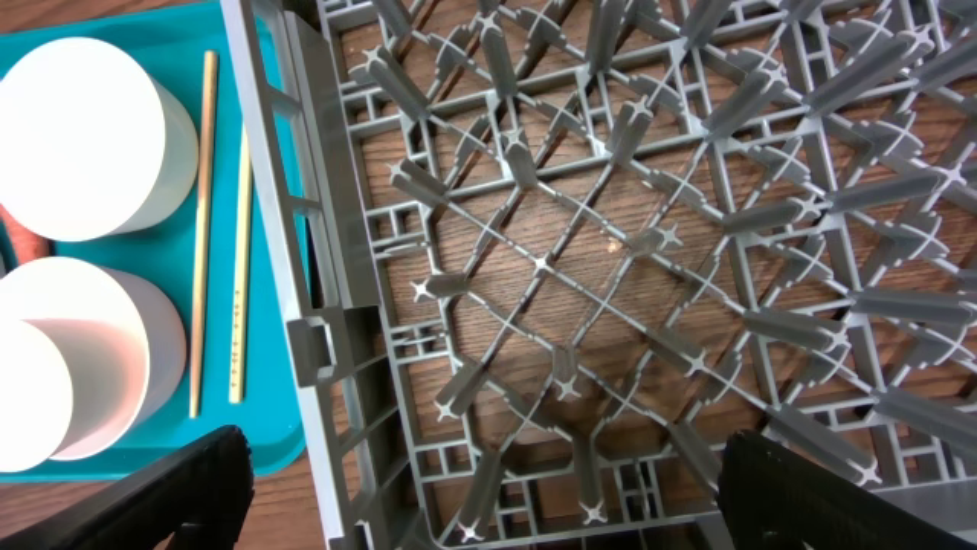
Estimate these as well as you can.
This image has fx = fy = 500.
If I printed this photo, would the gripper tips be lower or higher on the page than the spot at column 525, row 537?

In the photo, the gripper tips appear higher than the spot at column 525, row 537.

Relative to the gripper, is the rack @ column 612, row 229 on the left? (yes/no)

no

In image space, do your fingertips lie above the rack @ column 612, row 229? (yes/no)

No.

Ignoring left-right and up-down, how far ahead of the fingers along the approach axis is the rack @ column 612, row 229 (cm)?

Still 18.8 cm.

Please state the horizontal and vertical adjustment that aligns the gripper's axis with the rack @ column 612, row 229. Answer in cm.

Move the gripper 7.0 cm to the right and 2.1 cm down.

